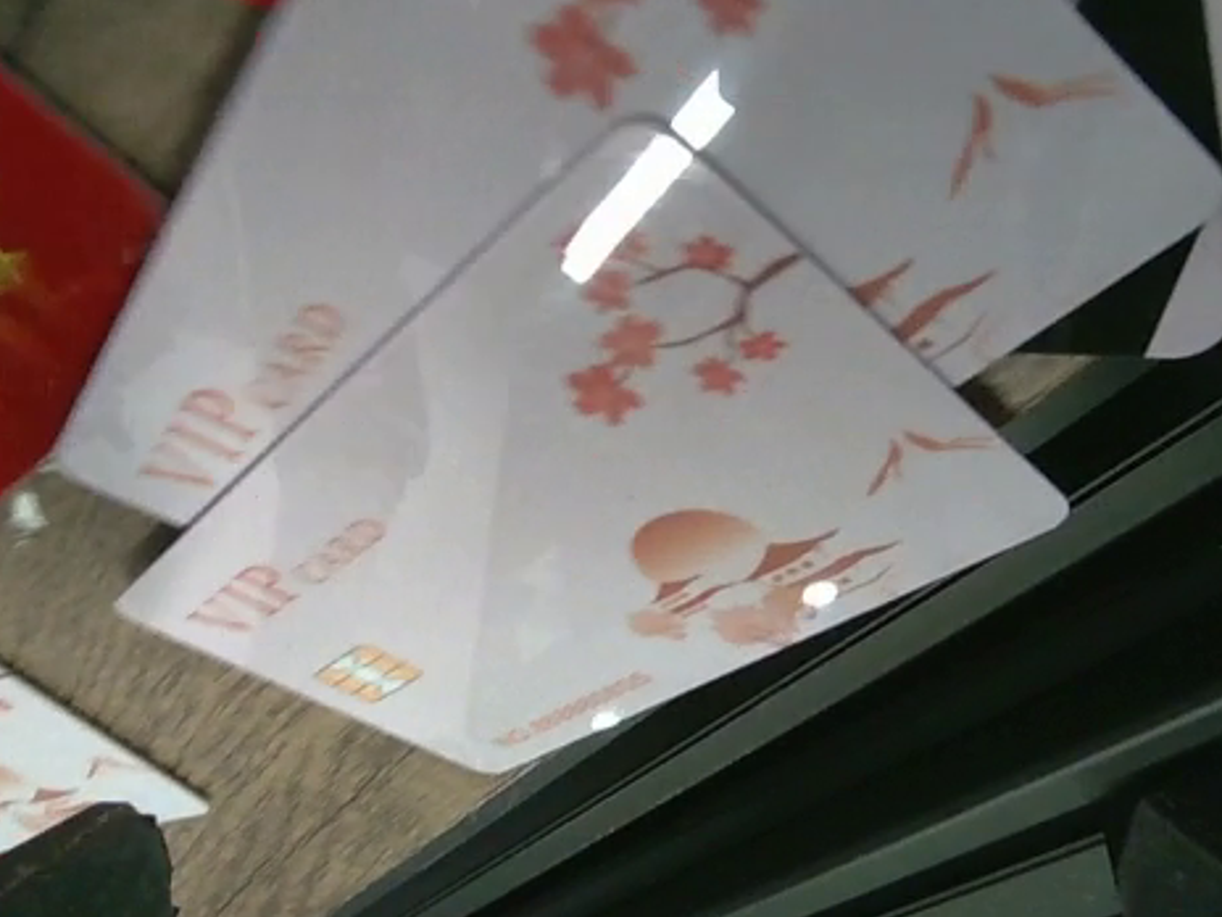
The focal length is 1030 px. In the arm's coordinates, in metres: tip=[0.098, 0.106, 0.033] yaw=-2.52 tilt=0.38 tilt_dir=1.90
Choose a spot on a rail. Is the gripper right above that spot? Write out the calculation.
Rail: at (846, 786)
Where the gripper would land: (672, 650)
Gap right in the picture ~ 0.024 m
Gap up in the picture ~ -0.040 m
Picture right, in the arm's axes = (cos(yaw), sin(yaw)) = (cos(-2.52), sin(-2.52)) = (-0.813, -0.582)
Picture up, in the arm's axes = (-sin(yaw), cos(yaw)) = (0.582, -0.813)
Move = gap right * picture right + gap up * picture up = 0.024 * (-0.813, -0.582) + (-0.040) * (0.582, -0.813) = (-0.043, 0.019) m
Goal = tip + move = (0.098, 0.106) + (-0.043, 0.019) = (0.055, 0.125) m
Length of the move = sqrt((-0.043)**2 + 0.019**2) = 0.047 m
Lined up (within 0.02 m)? 0.047 >= 0.02, so no
